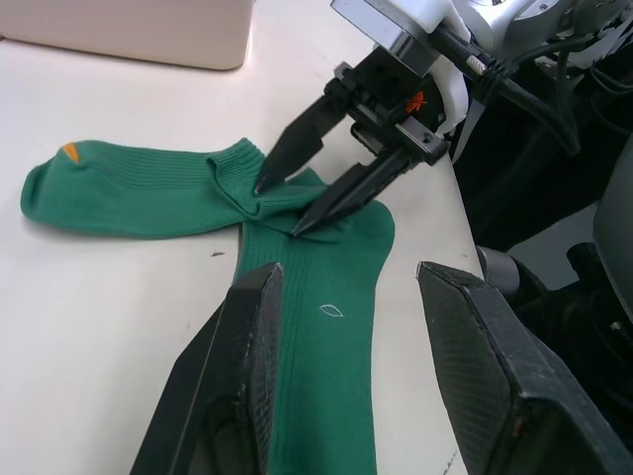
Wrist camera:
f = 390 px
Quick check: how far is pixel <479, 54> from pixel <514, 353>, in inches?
5.6in

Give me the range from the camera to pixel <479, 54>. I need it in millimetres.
162mm

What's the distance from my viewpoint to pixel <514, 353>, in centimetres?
6.2cm

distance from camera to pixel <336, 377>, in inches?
7.0in

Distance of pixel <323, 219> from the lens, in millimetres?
215mm

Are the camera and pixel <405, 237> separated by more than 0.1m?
Yes

